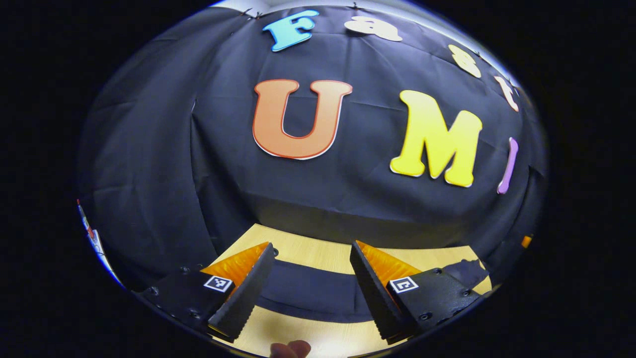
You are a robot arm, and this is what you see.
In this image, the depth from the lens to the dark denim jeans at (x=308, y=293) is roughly 307 mm.
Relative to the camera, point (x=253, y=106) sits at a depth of 416 mm.
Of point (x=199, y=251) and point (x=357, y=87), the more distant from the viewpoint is point (x=199, y=251).
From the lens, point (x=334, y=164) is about 418 mm away.
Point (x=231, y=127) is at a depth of 439 mm.
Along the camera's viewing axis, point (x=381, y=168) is 396 mm out.
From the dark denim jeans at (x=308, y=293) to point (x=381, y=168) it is 417 mm.
